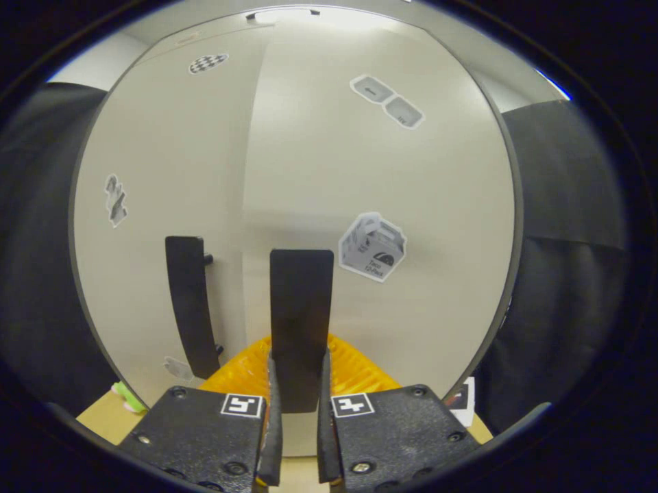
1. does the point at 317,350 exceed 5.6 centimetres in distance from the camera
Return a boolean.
true
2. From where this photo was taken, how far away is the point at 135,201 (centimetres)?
approx. 14.0 centimetres
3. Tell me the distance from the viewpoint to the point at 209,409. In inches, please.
approx. 1.9 inches
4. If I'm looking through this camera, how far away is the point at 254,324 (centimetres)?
approx. 15.8 centimetres
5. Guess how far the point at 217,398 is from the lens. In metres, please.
approx. 0.055 metres
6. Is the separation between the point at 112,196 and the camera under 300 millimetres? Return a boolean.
true
